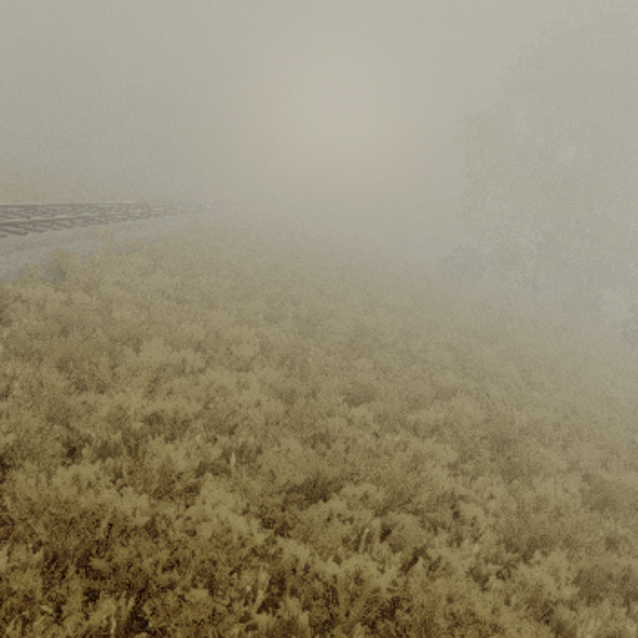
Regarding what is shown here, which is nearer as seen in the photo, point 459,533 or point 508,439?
point 459,533

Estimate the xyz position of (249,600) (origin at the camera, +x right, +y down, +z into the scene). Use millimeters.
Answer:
(-503, 2072, 4241)

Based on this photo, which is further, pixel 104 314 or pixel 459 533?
pixel 104 314

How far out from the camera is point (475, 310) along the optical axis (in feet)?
79.7

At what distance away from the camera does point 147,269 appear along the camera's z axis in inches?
589

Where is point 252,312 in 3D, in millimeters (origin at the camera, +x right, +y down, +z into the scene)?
(-1559, -136, 14016)

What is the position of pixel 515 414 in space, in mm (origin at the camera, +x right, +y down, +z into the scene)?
(3364, 1629, 9725)

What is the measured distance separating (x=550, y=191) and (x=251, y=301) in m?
27.3

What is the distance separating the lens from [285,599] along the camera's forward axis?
4.43 m

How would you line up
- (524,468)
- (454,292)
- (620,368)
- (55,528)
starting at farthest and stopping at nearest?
(454,292), (620,368), (524,468), (55,528)

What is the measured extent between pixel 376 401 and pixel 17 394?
4882 millimetres

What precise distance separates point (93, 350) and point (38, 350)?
68cm

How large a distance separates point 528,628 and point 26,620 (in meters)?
3.37

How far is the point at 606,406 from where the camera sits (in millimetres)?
13308

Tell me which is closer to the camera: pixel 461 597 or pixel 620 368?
pixel 461 597

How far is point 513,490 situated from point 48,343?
6.48 meters

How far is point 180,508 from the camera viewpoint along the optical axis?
508cm

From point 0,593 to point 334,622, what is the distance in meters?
2.45

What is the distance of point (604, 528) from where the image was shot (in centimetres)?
698

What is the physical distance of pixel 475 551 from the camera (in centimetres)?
555

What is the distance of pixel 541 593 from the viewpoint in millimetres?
5135

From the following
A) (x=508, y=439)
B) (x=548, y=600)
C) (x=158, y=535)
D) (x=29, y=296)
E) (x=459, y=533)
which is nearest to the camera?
(x=158, y=535)

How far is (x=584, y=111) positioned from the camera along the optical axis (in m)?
34.7
